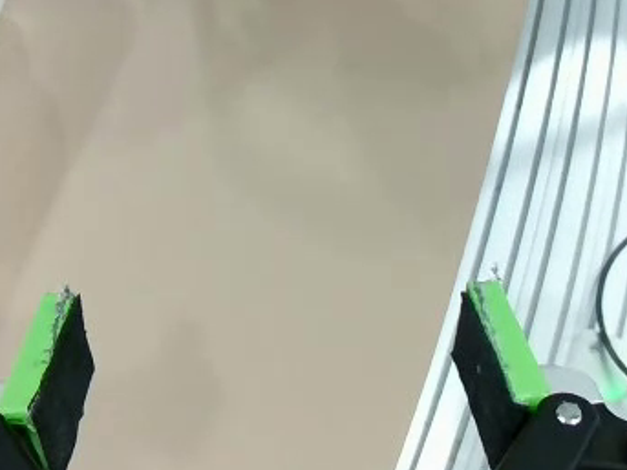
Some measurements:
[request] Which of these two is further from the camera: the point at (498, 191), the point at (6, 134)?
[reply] the point at (498, 191)
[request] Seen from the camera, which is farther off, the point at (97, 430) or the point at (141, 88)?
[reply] the point at (141, 88)
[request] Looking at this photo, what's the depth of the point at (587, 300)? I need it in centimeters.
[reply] around 57.3 cm
